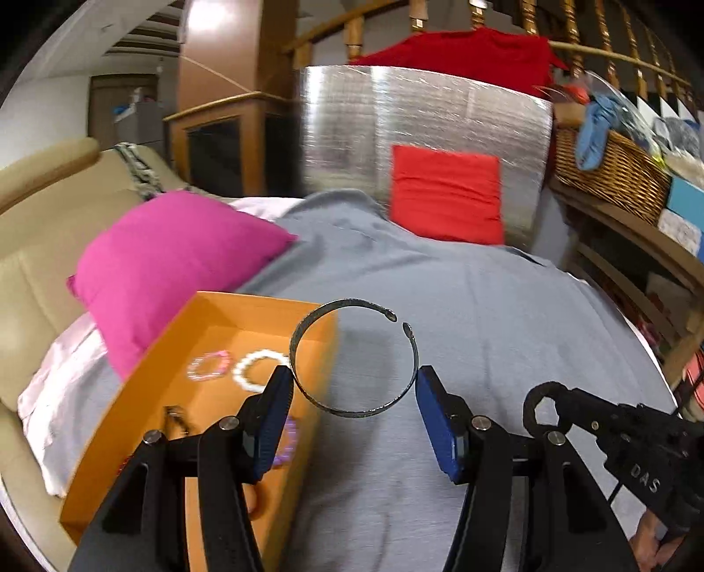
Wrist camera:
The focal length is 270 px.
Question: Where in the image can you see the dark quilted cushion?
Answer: This photo doesn't show any dark quilted cushion.

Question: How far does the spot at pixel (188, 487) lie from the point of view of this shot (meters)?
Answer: It's about 0.173 m away.

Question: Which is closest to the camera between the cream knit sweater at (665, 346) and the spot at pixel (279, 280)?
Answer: I can't see the cream knit sweater here.

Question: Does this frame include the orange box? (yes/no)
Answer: Yes

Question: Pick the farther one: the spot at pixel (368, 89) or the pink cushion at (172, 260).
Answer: Probably the spot at pixel (368, 89).

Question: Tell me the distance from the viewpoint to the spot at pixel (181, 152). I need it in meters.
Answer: It's about 0.795 m away.

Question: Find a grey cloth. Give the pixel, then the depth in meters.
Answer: (484, 317), 0.398 m

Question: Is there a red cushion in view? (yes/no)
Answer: Yes

